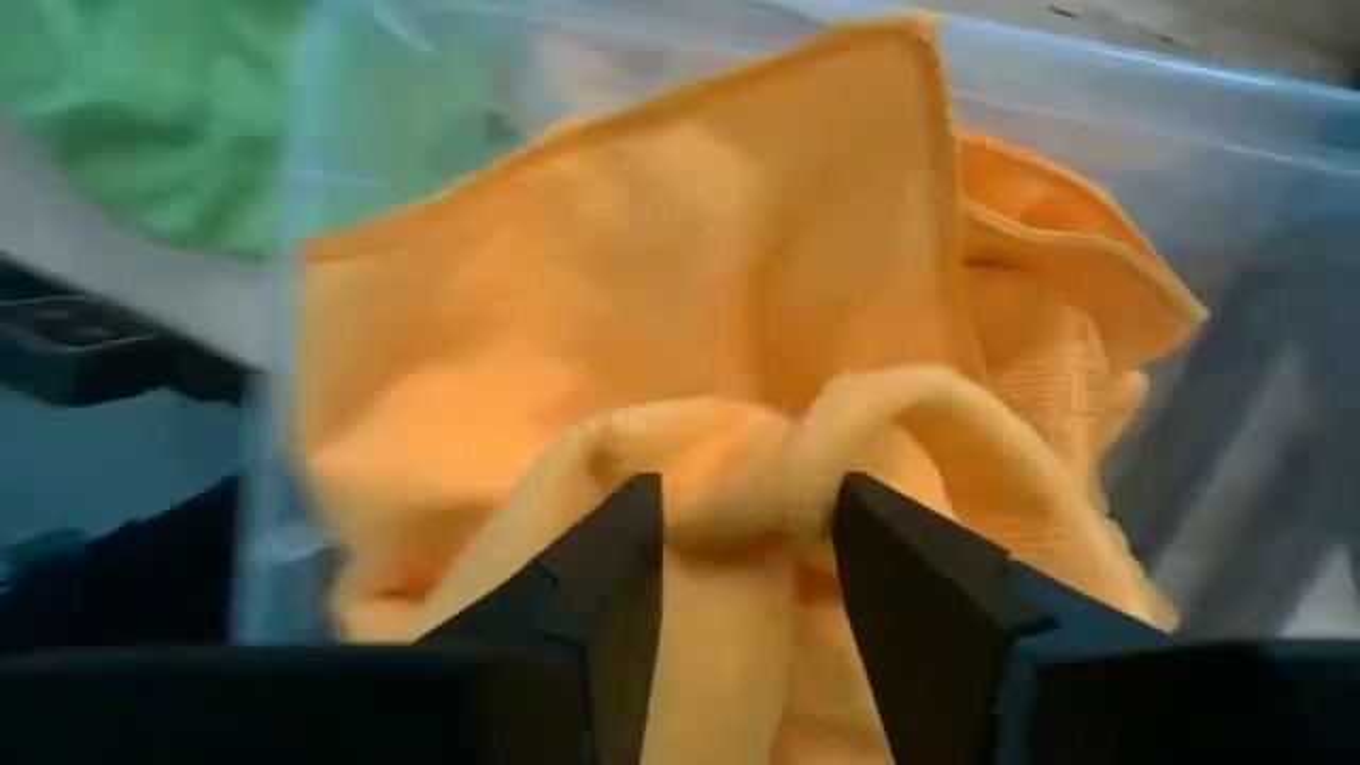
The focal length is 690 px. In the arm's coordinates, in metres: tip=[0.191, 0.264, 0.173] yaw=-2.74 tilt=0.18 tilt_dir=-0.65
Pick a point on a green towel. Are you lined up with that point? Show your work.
Green towel: pixel (143, 81)
Going straight down, the gripper lands at: (762, 342)
Error right in the picture: about -0.246 m
Error up in the picture: about 0.102 m
Picture right, in the arm's axes = (cos(yaw), sin(yaw)) = (cos(-2.74), sin(-2.74)) = (-0.920, -0.391)
Picture up, in the arm's axes = (-sin(yaw), cos(yaw)) = (0.391, -0.920)
Move = error right * picture right + error up * picture up = -0.246 * (-0.920, -0.391) + 0.102 * (0.391, -0.920) = (0.266, 0.002) m
New position = tip + move = (0.191, 0.264) + (0.266, 0.002) = (0.457, 0.266) m
Distance to move = sqrt(0.266^2 + 0.002^2) = 0.266 m
Lined up (within 0.02 m)? 0.266 >= 0.02, so no
